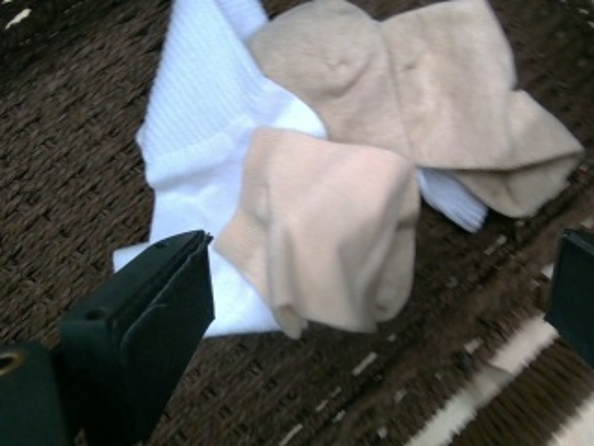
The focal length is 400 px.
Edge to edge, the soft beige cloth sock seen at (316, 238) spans 9.4 centimeters.
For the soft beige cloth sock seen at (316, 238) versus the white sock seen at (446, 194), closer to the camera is the soft beige cloth sock.
